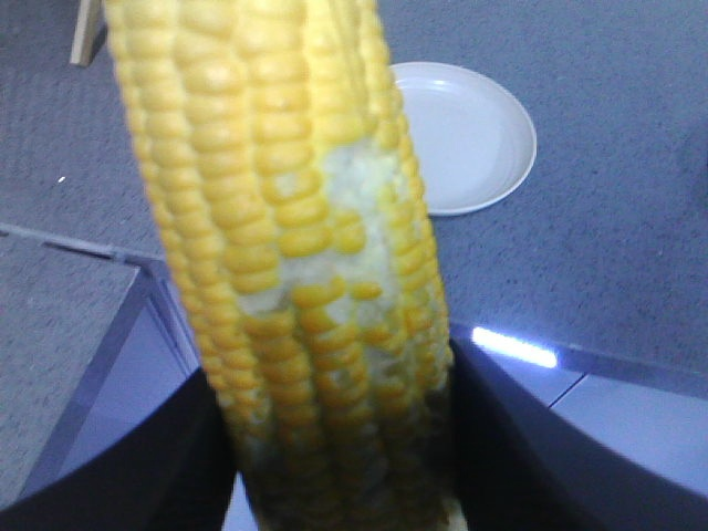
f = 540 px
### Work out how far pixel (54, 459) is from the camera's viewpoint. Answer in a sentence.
The camera sees pixel (54, 459) at a depth of 39.6 centimetres.

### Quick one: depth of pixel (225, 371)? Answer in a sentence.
From the lens, pixel (225, 371) is about 8.8 centimetres away.

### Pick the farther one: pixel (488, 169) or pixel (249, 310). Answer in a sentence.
Between pixel (249, 310) and pixel (488, 169), the one that lies farther from the camera is pixel (488, 169).

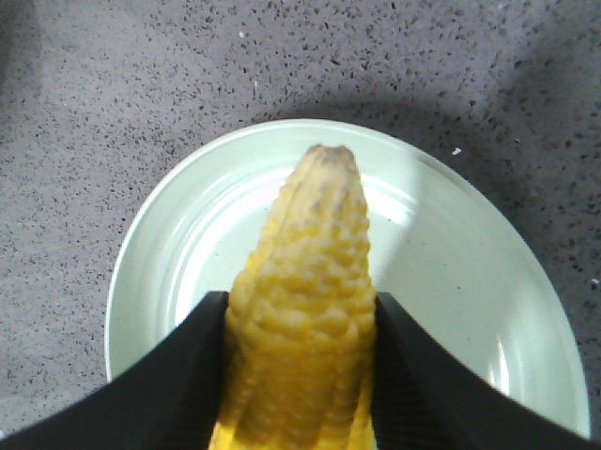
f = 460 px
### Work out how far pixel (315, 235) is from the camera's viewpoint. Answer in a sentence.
The camera sees pixel (315, 235) at a depth of 10.3 centimetres.

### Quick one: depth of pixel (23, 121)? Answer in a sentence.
From the lens, pixel (23, 121) is about 30.0 centimetres away.

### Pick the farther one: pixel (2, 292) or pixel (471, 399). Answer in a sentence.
Between pixel (471, 399) and pixel (2, 292), the one that lies farther from the camera is pixel (2, 292).

